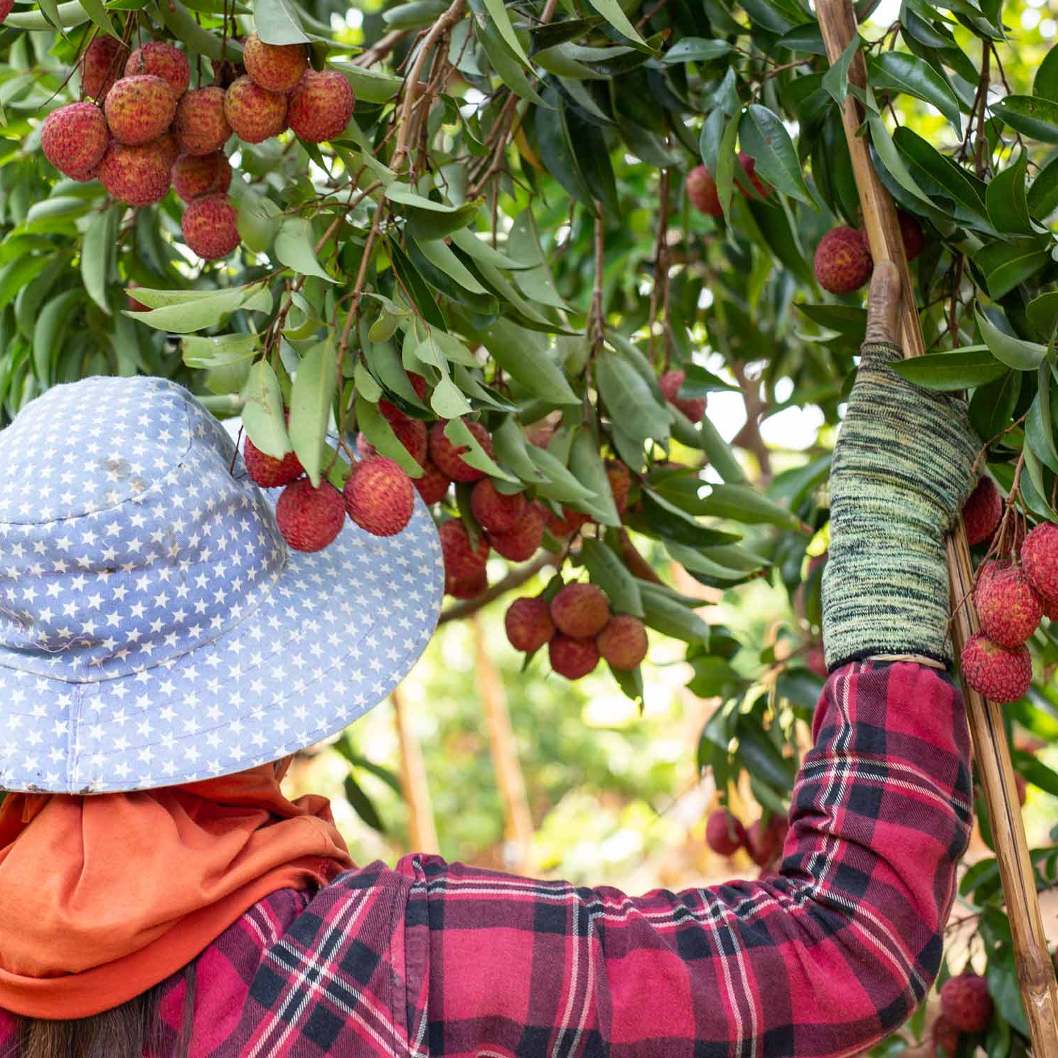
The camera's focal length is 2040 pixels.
how long the cluster of lychee near x=185, y=126 in real life
Answer in metres. Return JSON. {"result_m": 0.185}
